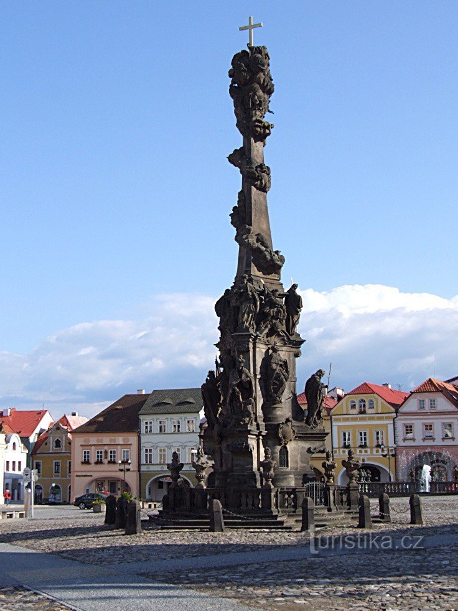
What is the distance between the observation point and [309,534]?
64.2 ft

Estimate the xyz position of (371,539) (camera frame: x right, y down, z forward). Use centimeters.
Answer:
(323, 530, 1827)

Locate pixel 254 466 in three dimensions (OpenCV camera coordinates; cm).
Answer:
(74, 473, 2376)

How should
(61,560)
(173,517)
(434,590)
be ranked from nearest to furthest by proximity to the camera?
(434,590) < (61,560) < (173,517)

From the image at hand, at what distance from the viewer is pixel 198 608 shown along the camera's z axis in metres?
10.3

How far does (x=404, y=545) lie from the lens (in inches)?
670

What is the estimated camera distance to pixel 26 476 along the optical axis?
39.8m

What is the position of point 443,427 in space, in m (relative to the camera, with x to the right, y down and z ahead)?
(17.69, 10.09, 66.67)

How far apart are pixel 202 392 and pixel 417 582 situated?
563 inches

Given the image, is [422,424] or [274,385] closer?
[274,385]

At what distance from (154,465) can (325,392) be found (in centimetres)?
4633

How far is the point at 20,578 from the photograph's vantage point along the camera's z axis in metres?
13.3

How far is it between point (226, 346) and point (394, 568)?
1281 centimetres

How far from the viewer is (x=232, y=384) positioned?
78.3 ft

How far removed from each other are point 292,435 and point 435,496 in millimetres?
22453

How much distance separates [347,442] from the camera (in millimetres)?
69483

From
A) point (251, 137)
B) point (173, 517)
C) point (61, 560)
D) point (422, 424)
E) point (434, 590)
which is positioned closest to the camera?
point (434, 590)

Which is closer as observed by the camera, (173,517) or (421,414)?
(173,517)

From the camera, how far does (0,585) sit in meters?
12.6

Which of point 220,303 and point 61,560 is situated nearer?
point 61,560

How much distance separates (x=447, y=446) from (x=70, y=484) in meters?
34.8

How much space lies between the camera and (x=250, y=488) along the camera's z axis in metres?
22.8

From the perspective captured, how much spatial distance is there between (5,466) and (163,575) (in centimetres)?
6787
